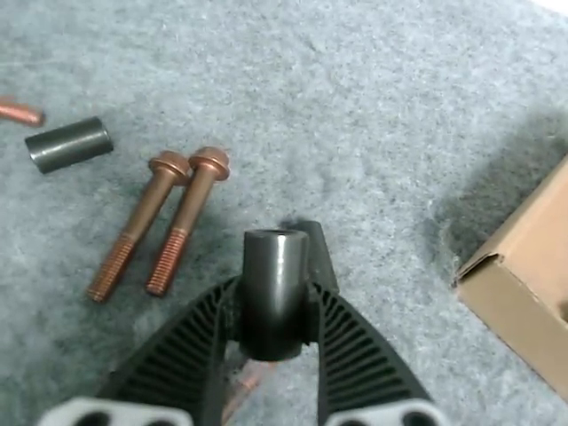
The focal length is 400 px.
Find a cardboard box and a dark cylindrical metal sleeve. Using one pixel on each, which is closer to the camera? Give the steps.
Cardboard box: pixel (513, 281), depth ≈ 15.5 cm
Dark cylindrical metal sleeve: pixel (58, 148), depth ≈ 17.9 cm
Compare the depths: 15.5 < 17.9
Answer: cardboard box
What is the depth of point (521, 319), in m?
0.163
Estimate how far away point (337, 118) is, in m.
0.229
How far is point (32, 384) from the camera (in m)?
0.144
